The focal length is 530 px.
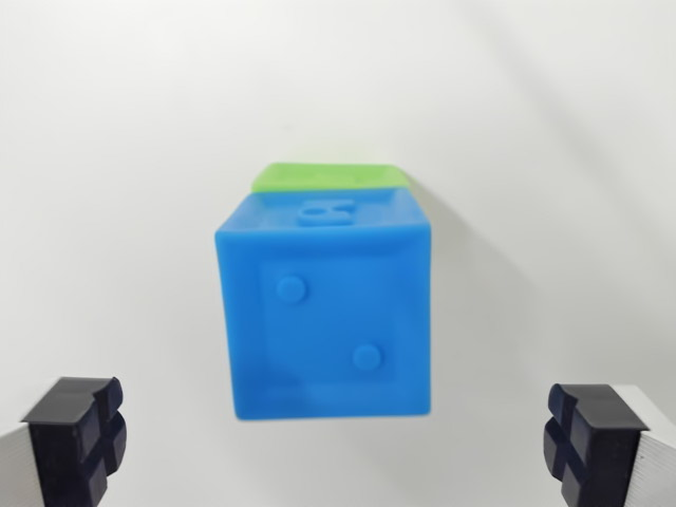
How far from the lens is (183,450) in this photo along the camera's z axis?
0.266m

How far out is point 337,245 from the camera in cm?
13.1

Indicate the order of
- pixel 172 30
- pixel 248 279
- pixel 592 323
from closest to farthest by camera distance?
pixel 248 279
pixel 172 30
pixel 592 323

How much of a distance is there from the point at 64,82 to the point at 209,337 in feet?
0.400

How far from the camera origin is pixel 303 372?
0.461 feet

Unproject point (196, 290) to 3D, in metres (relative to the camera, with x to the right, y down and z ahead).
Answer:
(-0.068, 0.016, 0.241)

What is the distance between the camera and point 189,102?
0.714ft

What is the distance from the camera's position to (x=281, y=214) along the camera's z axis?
14.6cm

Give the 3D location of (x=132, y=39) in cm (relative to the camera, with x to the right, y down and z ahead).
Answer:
(-8.4, -8.4, 21.0)

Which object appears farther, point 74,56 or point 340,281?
point 74,56

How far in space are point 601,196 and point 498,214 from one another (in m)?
0.044

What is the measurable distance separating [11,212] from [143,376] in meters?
0.092

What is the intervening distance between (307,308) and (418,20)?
13.4 centimetres

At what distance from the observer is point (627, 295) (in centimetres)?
24.4

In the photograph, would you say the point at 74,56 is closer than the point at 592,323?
Yes

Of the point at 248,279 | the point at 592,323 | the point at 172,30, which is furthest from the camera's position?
the point at 592,323

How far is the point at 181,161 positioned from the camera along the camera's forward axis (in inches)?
8.83

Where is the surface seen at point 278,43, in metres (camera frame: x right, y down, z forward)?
(-0.027, -0.083, 0.211)

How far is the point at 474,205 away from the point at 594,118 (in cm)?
5.9

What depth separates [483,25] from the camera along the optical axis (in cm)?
21.0

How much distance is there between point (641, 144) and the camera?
22.4 centimetres

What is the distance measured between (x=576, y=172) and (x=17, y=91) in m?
0.231

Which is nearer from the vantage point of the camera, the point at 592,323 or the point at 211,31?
the point at 211,31
